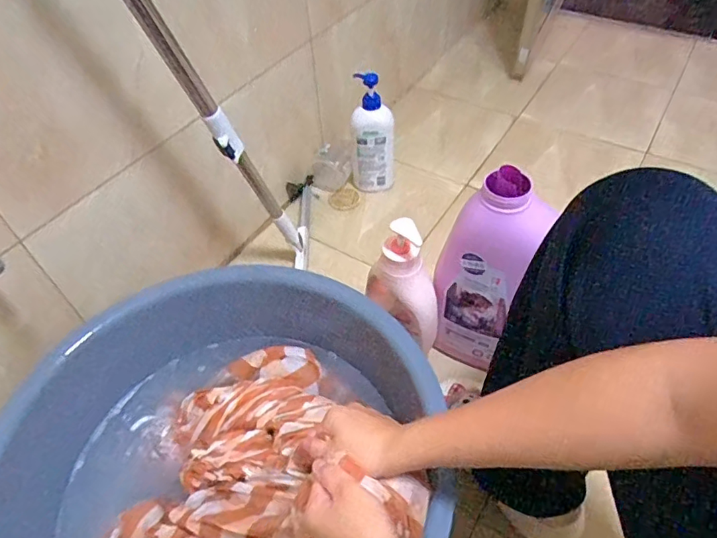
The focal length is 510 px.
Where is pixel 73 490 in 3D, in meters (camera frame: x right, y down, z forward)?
(-0.359, 0.279, 0.637)

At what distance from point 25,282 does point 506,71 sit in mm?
1152

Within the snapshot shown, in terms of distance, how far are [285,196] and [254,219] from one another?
3.49 inches

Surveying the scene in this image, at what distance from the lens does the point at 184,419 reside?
0.68m

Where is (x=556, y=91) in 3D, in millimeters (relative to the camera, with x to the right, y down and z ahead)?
(506, -453, 1293)

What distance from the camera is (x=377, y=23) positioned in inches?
41.18

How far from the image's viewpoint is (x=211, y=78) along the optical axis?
766 millimetres

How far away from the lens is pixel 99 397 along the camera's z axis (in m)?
0.68

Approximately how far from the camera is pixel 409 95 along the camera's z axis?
118.2 centimetres

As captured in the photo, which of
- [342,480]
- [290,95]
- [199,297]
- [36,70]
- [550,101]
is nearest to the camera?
[342,480]

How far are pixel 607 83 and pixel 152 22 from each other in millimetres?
1083

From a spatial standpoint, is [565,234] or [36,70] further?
[36,70]

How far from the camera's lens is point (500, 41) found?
3.900 ft

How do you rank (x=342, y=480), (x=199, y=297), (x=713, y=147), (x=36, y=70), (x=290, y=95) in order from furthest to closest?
(x=713, y=147)
(x=290, y=95)
(x=199, y=297)
(x=36, y=70)
(x=342, y=480)

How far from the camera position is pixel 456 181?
3.530 feet

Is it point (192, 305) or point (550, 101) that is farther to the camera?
point (550, 101)

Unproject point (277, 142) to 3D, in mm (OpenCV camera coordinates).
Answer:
(-150, -237, 945)

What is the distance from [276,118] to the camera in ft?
3.01

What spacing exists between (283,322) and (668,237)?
1.572 ft

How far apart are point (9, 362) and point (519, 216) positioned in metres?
0.68

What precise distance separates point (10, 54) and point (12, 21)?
3.4 cm

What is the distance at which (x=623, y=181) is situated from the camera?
0.39 metres

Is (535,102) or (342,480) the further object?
(535,102)
